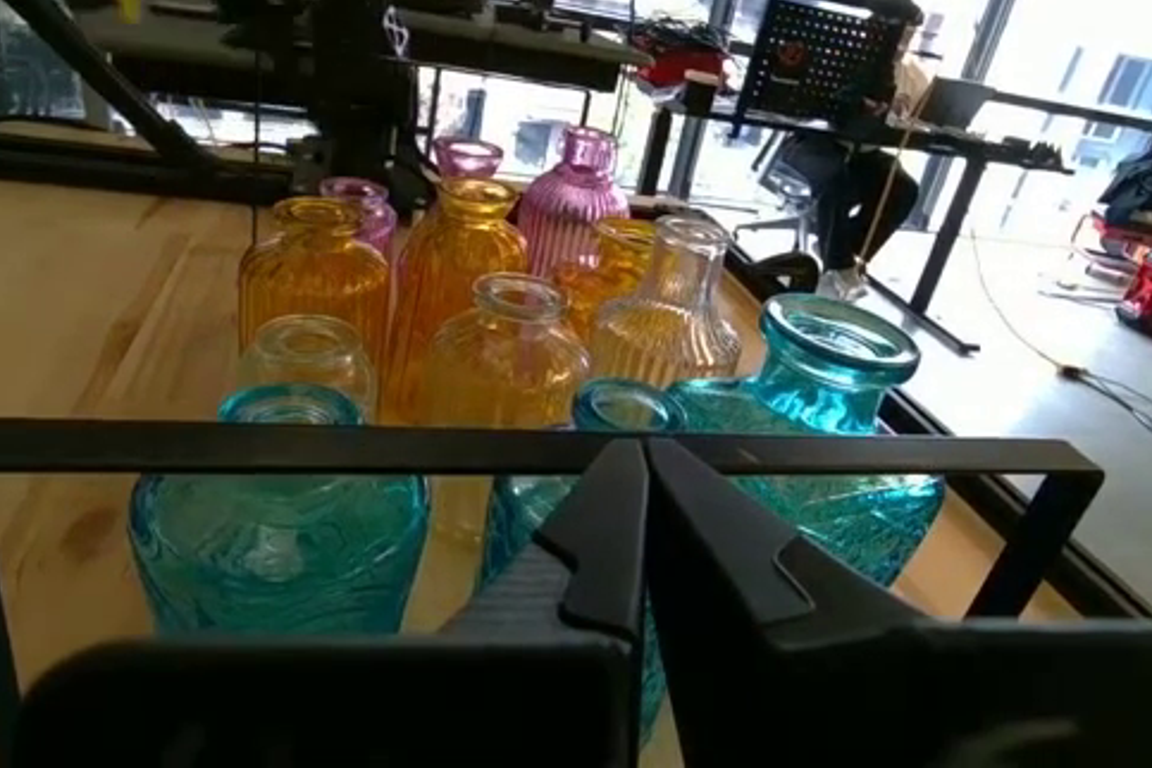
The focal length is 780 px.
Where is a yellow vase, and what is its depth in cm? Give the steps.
Position in the image: (308, 275)
Endpoints: (239, 269), (388, 284)
Apparent size = sqrt((388 - 239)^2 + (284 - 269)^2) = 150 px
Actual size ≈ 6.0 cm
Depth = focal length * actual size / apparent size = 780 * 6.0 / 150 = 31.2 cm
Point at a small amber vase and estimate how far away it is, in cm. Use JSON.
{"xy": [461, 246], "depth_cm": 34.4}
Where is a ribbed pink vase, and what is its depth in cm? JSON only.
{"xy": [573, 196], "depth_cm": 41.7}
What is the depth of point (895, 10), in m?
2.431
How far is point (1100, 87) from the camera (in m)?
4.387
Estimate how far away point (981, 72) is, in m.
4.137
